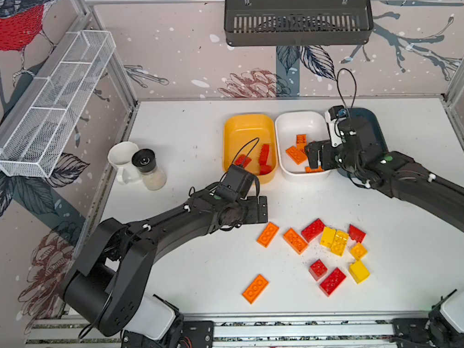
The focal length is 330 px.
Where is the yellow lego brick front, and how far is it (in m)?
(359, 272), 0.827 m
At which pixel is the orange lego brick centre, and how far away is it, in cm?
(291, 236), 89.8 cm
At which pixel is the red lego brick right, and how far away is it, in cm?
(356, 234), 88.2 cm
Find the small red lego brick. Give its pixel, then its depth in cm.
(317, 269), 81.1 cm
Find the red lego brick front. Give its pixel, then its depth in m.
(331, 283), 0.816 m
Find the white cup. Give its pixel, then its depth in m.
(120, 155), 0.958 m
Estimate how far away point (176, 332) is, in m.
0.655
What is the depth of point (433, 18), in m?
1.034
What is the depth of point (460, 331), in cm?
62.0
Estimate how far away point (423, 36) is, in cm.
109.4
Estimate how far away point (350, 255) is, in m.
0.867
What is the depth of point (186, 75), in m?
1.204
